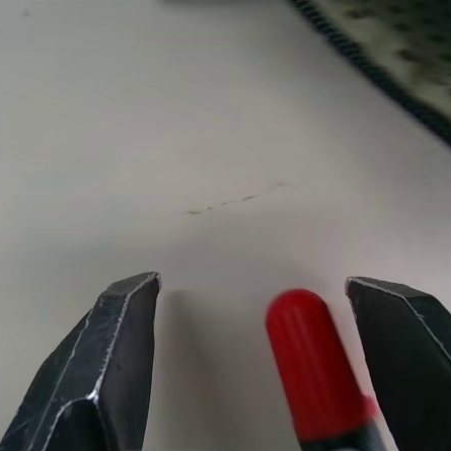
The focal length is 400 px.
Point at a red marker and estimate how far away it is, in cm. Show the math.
Position in the image: (311, 366)
Edges: (285, 395), (352, 372)
Span in the image = √((352 - 285)² + (395 - 372)²) = 71 px
Physical span ≈ 1.7 cm
Depth = focal length × physical span / span in the image = 400 × 1.7 / 71 = 9.6 cm
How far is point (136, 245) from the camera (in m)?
0.124
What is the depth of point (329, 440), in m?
0.087
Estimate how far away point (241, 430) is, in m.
0.099
